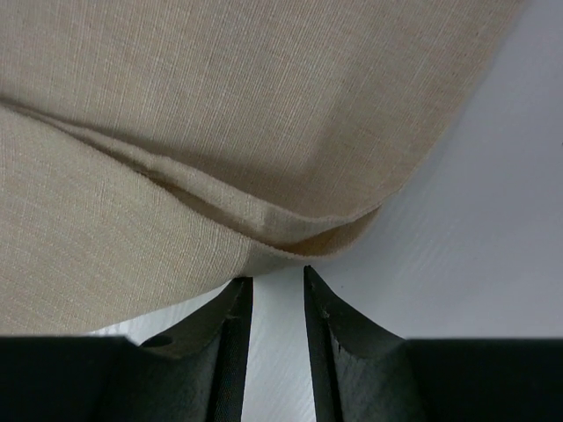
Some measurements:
Input: Next: the spot at pixel (61,348) or the spot at pixel (310,83), which is closer to the camera?
1) the spot at pixel (61,348)
2) the spot at pixel (310,83)
Output: 1
Input: Distance of the spot at pixel (493,173) from the lens?
1) 43 millimetres
2) 75 millimetres
3) 25 millimetres
4) 129 millimetres
Output: 4
Input: Compute the norm of the vector from the spot at pixel (108,111) to the spot at pixel (310,83).
1) 42 millimetres
2) 74 millimetres
Output: 2
Input: Can you tell how far the spot at pixel (108,111) is from the camera?
1) 75 millimetres
2) 209 millimetres
3) 125 millimetres
Output: 3
